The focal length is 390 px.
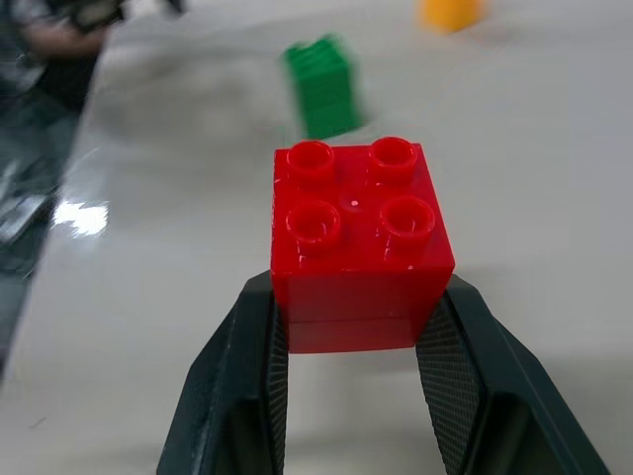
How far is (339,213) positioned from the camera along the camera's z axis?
0.243ft

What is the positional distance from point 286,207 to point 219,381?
0.033 metres

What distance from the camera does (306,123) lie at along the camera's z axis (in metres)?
0.201

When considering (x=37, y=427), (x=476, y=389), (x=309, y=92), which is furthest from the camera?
(x=309, y=92)

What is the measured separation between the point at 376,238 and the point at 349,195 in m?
0.011

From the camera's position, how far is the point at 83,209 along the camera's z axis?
0.676 feet

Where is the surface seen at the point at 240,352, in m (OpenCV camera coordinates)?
(-0.012, 0.020, 0.065)

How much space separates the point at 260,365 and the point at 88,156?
0.228 metres

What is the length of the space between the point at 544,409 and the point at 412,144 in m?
0.050

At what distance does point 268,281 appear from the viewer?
0.275 feet

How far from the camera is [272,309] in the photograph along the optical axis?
0.076m

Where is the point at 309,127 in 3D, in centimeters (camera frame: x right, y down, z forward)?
(-0.2, -5.6, 20.3)

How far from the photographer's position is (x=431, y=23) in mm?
274

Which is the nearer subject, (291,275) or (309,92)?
(291,275)

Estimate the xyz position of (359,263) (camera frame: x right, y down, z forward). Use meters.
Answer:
(0.008, 0.005, 0.068)

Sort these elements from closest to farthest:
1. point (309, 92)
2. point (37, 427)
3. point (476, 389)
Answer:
1. point (476, 389)
2. point (37, 427)
3. point (309, 92)

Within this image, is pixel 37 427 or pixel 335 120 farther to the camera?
pixel 335 120

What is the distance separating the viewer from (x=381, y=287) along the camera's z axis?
2.83 inches

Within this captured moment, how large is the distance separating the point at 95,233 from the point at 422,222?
0.582 ft

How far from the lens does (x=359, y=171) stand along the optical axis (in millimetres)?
80

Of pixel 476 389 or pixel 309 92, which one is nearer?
pixel 476 389

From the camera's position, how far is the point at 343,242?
0.232 ft

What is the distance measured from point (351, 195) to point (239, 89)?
209 millimetres
